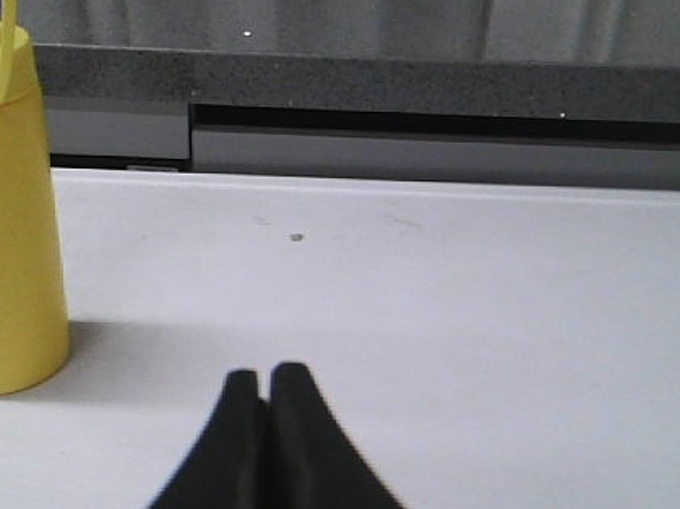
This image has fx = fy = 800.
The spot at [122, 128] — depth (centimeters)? 58.2
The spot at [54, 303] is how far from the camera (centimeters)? 36.8
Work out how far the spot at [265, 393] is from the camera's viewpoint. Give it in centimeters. 29.6
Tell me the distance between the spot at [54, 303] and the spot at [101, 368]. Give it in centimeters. 4.3
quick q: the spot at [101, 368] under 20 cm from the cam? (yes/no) No
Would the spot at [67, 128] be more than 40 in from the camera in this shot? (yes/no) No
